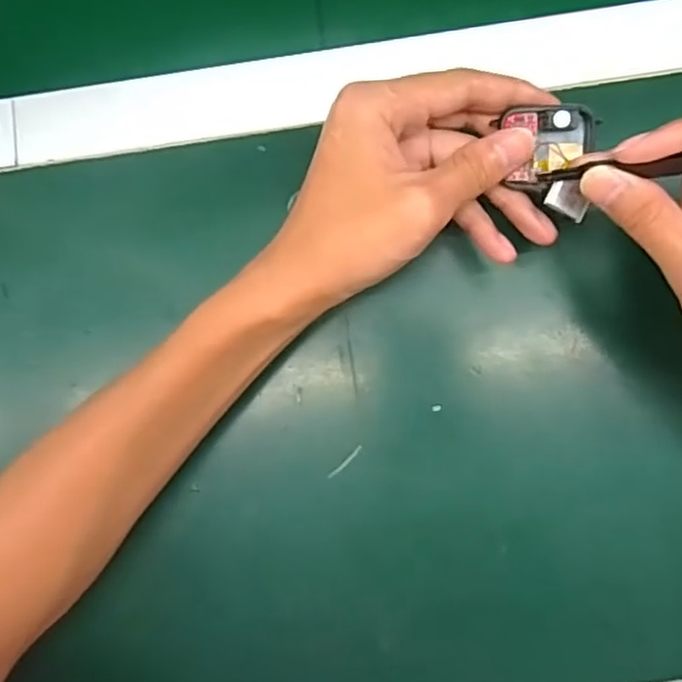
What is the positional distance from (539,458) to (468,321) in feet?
0.25

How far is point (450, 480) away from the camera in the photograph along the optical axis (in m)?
0.33

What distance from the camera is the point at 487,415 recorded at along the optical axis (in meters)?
0.33

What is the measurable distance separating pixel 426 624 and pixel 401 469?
7.3 centimetres

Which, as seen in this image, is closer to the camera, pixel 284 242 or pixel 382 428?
pixel 284 242

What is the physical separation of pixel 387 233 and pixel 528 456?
0.14 m

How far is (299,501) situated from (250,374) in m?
0.07

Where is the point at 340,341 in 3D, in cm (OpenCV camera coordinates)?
(0.0, 0.0, 33.7)

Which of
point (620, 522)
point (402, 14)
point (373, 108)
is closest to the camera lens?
point (373, 108)

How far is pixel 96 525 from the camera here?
0.967 feet

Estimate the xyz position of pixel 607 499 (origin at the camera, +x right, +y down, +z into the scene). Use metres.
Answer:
(0.130, 0.077, 0.320)

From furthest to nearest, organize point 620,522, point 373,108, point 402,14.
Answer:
point 402,14, point 620,522, point 373,108

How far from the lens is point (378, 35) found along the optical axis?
35.2 cm

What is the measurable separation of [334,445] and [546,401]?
0.11 metres

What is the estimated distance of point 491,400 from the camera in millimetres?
330

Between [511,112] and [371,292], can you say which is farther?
[371,292]

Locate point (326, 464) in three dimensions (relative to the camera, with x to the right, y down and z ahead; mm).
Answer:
(-7, 62, 335)

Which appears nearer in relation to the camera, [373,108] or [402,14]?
[373,108]

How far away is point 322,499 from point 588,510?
130 mm

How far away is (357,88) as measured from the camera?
267 mm

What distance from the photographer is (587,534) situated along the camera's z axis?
0.32 metres

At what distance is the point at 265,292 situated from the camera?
11.10 inches

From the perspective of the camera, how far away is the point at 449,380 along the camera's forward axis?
33.2cm
